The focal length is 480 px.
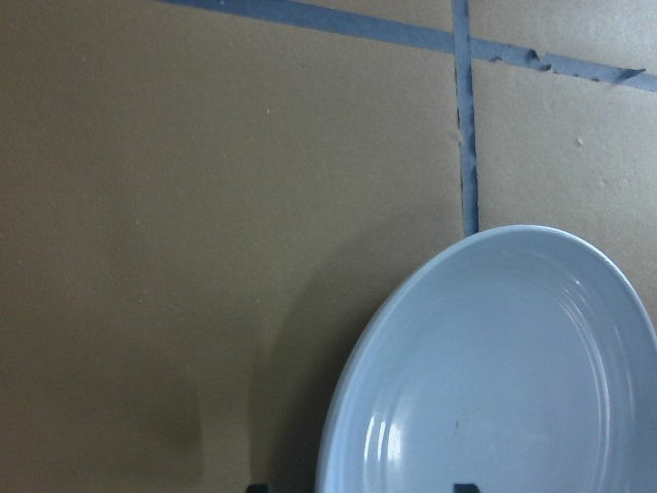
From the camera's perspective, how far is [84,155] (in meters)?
0.154

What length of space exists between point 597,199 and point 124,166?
0.792 ft

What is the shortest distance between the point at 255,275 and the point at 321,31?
4.02 inches

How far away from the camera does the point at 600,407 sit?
252mm

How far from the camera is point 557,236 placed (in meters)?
0.212

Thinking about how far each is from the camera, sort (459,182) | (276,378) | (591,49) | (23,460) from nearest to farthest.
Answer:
(23,460) → (276,378) → (459,182) → (591,49)

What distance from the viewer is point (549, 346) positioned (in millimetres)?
239

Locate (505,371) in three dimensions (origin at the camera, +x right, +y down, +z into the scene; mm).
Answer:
(83, 58, 226)

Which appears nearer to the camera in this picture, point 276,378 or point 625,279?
point 276,378

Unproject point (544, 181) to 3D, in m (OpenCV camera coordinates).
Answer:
(0.111, -0.035, 0.247)

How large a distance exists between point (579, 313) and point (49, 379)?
235mm

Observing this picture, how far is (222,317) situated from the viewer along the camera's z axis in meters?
0.172

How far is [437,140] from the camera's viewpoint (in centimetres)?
21.7

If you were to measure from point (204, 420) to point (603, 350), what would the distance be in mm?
206

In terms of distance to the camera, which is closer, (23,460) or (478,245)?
(23,460)

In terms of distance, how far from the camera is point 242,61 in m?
0.178

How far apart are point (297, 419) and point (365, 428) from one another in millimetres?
27

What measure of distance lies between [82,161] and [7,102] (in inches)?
1.05

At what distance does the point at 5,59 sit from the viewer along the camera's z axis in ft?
0.477

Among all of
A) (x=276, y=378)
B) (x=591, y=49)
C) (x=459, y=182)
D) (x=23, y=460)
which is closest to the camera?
(x=23, y=460)

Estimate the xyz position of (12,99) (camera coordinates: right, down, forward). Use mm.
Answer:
(-97, -46, 146)

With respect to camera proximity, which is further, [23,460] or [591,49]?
[591,49]

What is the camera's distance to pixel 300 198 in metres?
0.187
